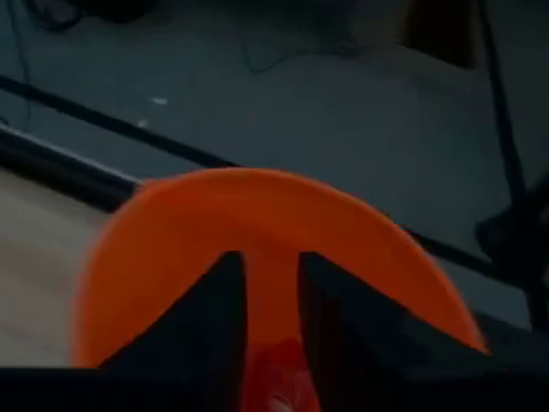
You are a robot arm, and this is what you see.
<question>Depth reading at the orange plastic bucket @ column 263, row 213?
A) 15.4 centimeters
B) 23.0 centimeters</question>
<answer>B</answer>
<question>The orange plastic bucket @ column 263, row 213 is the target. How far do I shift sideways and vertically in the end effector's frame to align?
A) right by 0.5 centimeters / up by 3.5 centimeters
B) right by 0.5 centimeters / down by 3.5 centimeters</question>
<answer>B</answer>
